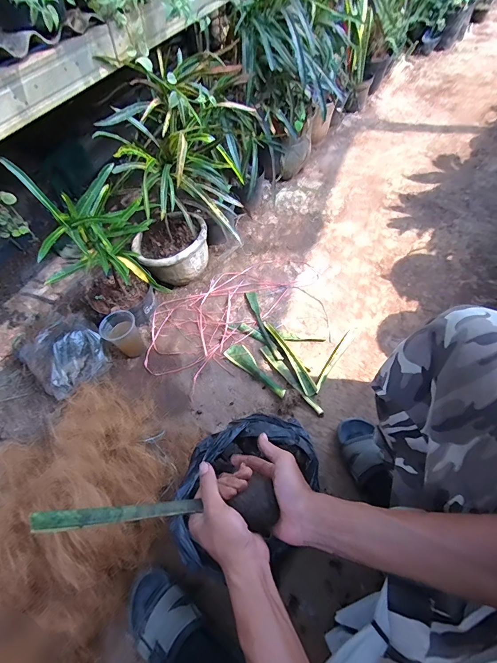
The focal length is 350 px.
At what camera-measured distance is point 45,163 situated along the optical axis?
123.0cm

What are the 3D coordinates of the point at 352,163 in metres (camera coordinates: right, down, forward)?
(0.405, -0.652, 1.353)

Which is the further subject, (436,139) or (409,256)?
(436,139)

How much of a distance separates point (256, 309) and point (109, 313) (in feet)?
1.285

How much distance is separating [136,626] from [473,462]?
60.5 cm

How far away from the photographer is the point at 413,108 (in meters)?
1.554

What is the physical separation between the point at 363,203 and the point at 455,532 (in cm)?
110.6

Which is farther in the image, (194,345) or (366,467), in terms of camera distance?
(194,345)

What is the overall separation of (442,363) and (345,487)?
17.42 inches

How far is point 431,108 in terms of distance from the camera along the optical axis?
1552mm

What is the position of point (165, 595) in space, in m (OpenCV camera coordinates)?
(-0.142, 0.453, 0.598)

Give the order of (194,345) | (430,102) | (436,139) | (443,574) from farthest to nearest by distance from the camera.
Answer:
(430,102)
(436,139)
(194,345)
(443,574)

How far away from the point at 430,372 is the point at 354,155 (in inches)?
49.26

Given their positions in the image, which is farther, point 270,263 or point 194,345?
point 270,263

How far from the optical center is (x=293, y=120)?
1.112 metres

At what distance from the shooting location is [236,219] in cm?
117.9

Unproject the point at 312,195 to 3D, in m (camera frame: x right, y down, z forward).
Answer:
(0.234, -0.497, 1.269)

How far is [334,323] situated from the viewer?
37.46 inches

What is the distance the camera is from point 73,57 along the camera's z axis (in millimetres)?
690

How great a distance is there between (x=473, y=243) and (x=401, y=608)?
3.344ft

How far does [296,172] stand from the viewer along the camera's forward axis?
52.69 inches

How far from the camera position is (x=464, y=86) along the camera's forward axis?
1.598 meters

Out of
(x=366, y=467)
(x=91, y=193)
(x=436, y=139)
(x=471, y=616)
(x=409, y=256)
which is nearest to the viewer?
(x=471, y=616)
